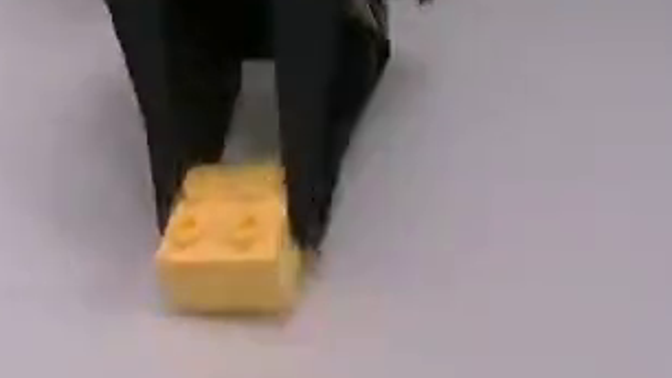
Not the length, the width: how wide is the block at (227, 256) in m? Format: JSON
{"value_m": 0.033}

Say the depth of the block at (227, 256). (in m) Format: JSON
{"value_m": 0.220}

